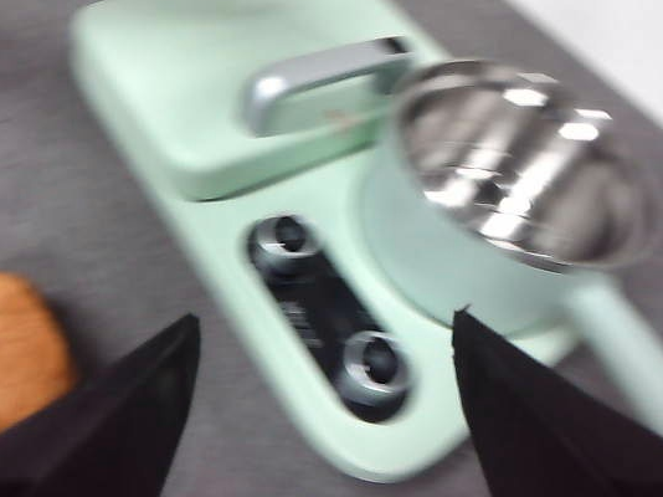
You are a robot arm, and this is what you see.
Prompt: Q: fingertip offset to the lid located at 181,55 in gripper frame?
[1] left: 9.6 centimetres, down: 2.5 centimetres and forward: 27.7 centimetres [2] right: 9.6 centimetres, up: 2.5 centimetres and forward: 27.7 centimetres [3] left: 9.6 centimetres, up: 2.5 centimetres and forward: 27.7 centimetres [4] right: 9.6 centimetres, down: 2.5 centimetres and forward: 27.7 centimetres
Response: 3

